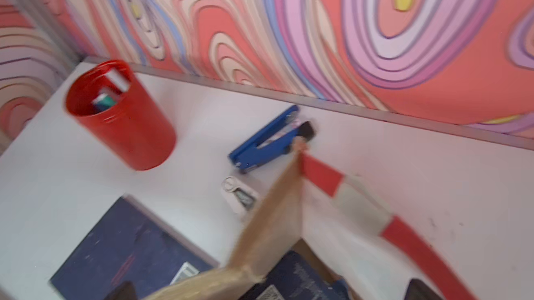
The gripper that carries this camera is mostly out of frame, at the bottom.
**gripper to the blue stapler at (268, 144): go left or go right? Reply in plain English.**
Aligning the TCP with the blue stapler at (268, 144) requires a shift to the left.

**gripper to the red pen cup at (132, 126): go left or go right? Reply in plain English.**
Aligning the TCP with the red pen cup at (132, 126) requires a shift to the left.

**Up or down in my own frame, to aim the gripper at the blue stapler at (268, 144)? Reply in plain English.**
To aim directly at the blue stapler at (268, 144), the end effector must shift, in its own frame, down.

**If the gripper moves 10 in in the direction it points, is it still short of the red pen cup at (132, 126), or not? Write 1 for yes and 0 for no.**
1

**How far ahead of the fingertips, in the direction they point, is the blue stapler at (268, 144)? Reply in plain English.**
The approach depth from the fingertips to the blue stapler at (268, 144) is about 14.4 in.

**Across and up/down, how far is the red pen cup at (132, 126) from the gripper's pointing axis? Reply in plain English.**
To line the gripper up with the red pen cup at (132, 126) in its own frame, it should move 8.8 in left and 3.5 in down.

